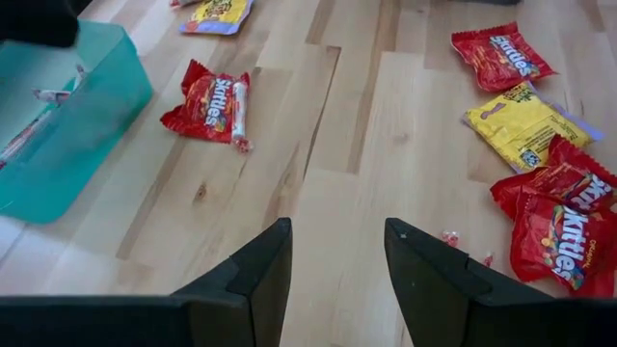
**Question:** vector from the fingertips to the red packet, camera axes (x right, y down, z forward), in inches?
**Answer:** (-4.4, -3.8, 7.6)

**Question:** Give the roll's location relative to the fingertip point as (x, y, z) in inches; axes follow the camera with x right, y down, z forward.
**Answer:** (-3.1, -3.5, 7.4)

